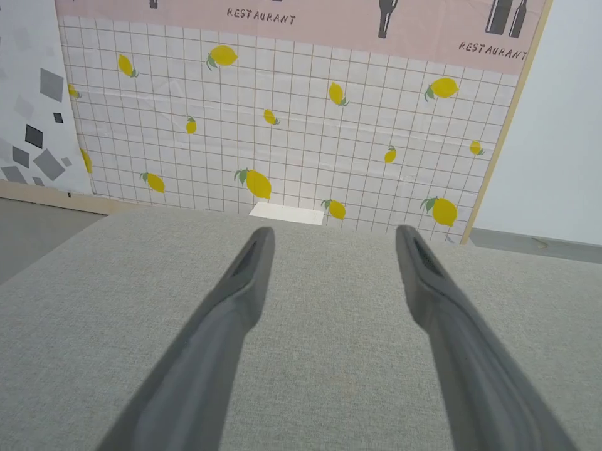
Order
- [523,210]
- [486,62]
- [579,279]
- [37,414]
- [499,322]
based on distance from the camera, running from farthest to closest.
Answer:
[523,210] > [486,62] > [579,279] > [499,322] > [37,414]

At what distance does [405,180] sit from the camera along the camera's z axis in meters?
0.919

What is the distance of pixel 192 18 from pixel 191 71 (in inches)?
5.19

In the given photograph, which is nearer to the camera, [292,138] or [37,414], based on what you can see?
[37,414]

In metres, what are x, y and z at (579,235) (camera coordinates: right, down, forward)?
(1.101, 0.043, 1.112)

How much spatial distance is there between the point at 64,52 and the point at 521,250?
171.4 cm

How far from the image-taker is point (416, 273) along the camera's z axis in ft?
0.280

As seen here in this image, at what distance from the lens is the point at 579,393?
23.2 centimetres

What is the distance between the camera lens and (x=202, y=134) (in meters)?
0.946

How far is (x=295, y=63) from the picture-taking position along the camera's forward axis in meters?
0.808

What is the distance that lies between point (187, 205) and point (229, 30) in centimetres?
55.9

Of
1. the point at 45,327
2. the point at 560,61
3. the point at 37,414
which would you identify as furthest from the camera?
the point at 560,61

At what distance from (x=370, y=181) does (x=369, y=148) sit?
105 mm

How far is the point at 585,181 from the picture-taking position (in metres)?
1.013

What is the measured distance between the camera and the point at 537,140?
0.973 metres

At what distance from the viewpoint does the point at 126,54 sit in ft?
2.828

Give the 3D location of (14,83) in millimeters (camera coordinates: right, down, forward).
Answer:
(-894, -443, 957)

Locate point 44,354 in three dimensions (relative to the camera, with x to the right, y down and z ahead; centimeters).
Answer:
(-20.1, 10.2, 24.9)

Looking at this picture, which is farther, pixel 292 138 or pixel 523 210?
pixel 523 210

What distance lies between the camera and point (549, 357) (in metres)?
0.263

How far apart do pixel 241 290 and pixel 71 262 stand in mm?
372

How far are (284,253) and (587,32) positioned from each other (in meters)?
1.158

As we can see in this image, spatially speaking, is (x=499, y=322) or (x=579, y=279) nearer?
(x=499, y=322)
